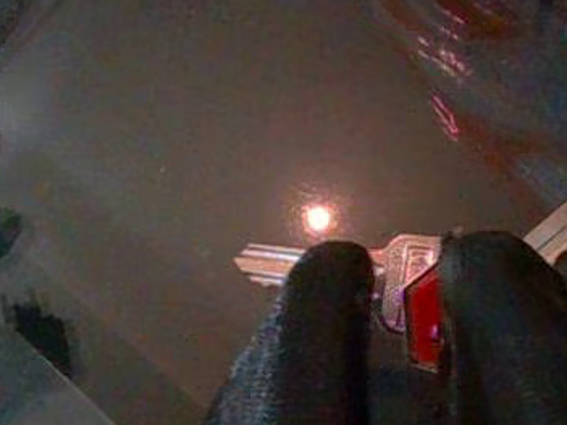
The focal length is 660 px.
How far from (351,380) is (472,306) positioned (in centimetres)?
1.9

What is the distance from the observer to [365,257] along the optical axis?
9.2 cm

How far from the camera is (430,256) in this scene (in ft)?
0.350

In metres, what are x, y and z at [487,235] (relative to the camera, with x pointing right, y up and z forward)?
(0.028, -0.003, 0.089)

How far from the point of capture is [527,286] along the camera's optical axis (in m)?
0.075

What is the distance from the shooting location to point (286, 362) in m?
0.068

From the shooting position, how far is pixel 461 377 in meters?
0.075

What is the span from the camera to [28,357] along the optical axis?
0.154m

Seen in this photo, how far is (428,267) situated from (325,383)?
42 mm

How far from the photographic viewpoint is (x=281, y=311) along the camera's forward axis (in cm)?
7.7

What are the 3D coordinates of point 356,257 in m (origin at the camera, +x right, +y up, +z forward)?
(0.010, -0.006, 0.089)

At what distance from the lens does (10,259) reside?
167mm

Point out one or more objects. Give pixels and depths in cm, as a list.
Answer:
- keys (406, 277): 10.6 cm
